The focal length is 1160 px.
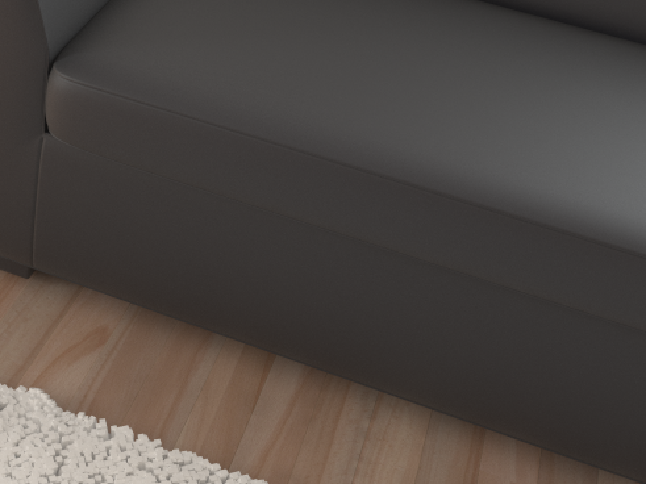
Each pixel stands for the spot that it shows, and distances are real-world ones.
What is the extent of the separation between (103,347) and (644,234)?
0.83 meters

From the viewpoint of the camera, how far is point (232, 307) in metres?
1.81

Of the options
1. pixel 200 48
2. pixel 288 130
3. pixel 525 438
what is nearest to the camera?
pixel 288 130

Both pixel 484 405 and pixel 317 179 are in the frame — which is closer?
pixel 317 179

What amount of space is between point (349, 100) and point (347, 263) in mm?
235

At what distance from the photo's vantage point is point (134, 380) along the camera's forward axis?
1.82m

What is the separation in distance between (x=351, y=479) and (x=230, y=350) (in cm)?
29

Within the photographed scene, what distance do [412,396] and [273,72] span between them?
532 mm

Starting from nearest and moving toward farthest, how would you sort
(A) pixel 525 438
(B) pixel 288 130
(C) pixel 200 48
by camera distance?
(B) pixel 288 130 → (C) pixel 200 48 → (A) pixel 525 438

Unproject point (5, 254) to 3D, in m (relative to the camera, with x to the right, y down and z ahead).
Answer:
(-0.52, 0.02, 1.88)

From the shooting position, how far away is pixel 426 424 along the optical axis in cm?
188

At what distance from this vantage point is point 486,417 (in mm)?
1806

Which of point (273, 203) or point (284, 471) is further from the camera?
point (284, 471)

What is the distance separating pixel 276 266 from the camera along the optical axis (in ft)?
5.71

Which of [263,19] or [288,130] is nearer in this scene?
[288,130]

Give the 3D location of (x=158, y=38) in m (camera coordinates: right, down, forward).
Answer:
(-0.25, -0.30, 1.71)

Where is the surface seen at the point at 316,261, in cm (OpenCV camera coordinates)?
(-1, 3, 172)

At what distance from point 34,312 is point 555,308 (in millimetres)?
815

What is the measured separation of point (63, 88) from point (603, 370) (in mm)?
848

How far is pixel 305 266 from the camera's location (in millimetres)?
1726

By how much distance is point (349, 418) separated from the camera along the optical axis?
1.86m

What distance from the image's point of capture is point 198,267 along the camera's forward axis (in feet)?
5.84

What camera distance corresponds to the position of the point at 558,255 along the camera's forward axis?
1.57m
